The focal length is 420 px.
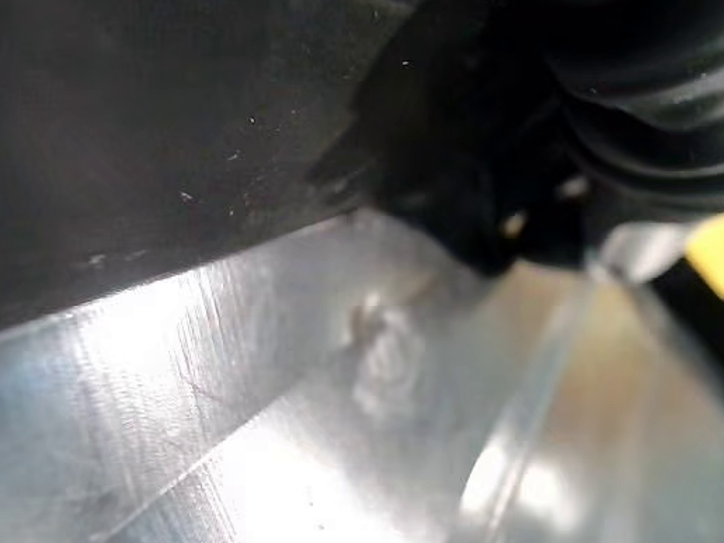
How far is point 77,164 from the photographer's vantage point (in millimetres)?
95

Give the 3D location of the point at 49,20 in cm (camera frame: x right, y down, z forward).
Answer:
(-5.0, -4.0, 6.8)

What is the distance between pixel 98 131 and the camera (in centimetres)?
9.1

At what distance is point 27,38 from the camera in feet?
0.226

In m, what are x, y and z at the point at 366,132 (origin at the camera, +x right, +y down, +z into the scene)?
(0.002, -0.042, 0.131)

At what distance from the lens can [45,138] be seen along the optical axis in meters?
0.086

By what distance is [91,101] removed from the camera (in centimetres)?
8.5

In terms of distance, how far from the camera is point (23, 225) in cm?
10.0

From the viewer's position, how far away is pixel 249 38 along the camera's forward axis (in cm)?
9.0

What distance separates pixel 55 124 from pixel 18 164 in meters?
0.013

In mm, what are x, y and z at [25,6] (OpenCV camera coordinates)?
(-51, -40, 64)

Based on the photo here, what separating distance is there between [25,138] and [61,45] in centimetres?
2.3

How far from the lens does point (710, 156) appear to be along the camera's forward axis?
0.122 m

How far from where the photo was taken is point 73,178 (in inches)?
3.84
